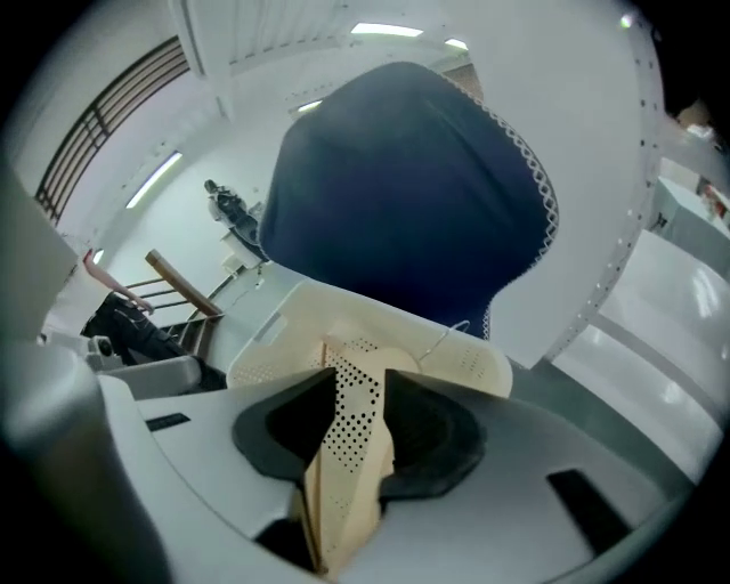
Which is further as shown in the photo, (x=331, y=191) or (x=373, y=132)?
(x=331, y=191)

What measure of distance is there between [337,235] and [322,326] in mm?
216

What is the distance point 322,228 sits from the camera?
267 millimetres

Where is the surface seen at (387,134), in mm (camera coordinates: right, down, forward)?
(26, -162, 145)

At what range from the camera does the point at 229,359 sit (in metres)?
1.463

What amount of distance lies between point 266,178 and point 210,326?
8.822 ft

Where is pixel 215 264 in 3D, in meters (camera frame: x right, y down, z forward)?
(-2.866, -0.462, 2.735)

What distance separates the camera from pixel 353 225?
24.0cm

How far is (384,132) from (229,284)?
3.858 metres

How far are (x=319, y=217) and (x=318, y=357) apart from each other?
11.66 inches

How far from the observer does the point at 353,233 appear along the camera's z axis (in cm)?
24.8

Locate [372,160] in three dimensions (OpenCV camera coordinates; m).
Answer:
(0.012, -0.146, 0.171)

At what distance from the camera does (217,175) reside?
2133 mm

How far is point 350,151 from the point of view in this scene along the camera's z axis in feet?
0.578

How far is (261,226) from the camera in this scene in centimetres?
31.7

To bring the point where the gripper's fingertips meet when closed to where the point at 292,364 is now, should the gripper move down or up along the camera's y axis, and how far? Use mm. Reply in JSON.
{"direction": "down", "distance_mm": 121}

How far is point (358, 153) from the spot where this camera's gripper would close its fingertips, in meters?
0.222

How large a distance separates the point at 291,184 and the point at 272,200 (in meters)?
0.063

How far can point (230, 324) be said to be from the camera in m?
1.882

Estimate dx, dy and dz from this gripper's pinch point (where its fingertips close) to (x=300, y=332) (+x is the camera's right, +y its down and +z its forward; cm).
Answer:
(-12.7, 4.4, 24.8)

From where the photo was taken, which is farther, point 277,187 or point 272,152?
point 272,152

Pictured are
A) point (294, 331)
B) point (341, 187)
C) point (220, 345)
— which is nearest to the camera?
point (341, 187)

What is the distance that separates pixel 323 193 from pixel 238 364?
0.339 m

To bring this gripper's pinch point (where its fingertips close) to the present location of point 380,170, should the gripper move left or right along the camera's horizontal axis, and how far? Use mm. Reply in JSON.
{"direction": "right", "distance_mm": 28}

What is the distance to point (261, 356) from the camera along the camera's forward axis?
0.303 meters

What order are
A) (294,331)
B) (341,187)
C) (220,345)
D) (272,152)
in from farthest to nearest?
(272,152) → (220,345) → (294,331) → (341,187)

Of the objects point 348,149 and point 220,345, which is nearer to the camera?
point 348,149
